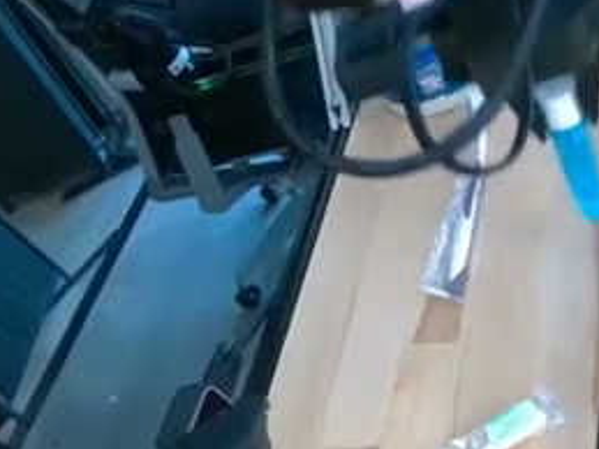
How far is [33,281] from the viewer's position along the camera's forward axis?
240.4 centimetres

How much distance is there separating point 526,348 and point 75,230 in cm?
245.4

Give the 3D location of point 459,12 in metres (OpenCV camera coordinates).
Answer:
(0.068, -0.089, 0.321)

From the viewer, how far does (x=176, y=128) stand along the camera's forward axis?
1.448m

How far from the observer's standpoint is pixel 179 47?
851 mm

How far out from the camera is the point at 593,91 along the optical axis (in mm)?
373

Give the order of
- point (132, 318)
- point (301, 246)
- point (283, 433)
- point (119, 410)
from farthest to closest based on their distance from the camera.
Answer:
1. point (132, 318)
2. point (119, 410)
3. point (301, 246)
4. point (283, 433)

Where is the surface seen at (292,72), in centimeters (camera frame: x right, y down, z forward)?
(-0.4, -15.4, 79.0)

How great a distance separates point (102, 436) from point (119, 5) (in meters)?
1.322

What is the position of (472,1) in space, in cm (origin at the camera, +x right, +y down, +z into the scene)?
(7.2, -9.1, 31.1)

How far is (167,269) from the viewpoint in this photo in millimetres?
2213

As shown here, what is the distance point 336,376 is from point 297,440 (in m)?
0.049

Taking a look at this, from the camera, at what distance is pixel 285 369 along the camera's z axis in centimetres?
50.7

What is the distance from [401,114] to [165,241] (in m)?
1.760

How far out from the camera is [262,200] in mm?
2178

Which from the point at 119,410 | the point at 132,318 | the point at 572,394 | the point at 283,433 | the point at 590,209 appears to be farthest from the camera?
the point at 132,318

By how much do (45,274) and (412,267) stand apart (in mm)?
2129

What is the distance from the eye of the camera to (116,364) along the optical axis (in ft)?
6.647

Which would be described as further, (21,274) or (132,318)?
(21,274)

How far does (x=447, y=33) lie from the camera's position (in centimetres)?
33.5

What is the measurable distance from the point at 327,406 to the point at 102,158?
2.564 meters

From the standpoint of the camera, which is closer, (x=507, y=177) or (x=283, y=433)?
(x=283, y=433)

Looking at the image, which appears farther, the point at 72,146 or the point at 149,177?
the point at 72,146
